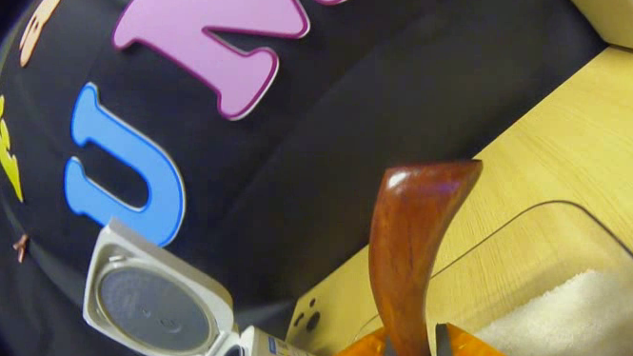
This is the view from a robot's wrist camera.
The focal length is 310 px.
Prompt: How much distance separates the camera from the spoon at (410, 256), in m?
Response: 0.084 m

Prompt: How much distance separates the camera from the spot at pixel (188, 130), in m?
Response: 0.447 m

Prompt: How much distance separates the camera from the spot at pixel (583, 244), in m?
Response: 0.193 m

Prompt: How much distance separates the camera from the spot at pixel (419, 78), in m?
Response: 0.399 m

